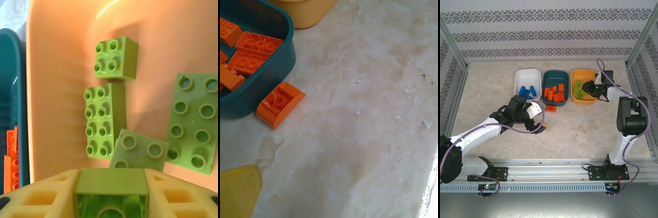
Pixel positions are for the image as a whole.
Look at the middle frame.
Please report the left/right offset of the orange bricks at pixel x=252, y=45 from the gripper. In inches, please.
Left 5.8 in
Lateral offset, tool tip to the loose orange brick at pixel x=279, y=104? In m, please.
Left 0.092 m
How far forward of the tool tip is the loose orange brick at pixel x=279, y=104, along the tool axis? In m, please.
0.139 m
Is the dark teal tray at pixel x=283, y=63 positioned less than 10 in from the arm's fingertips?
Yes
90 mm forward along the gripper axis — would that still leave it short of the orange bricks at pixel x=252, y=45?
Yes
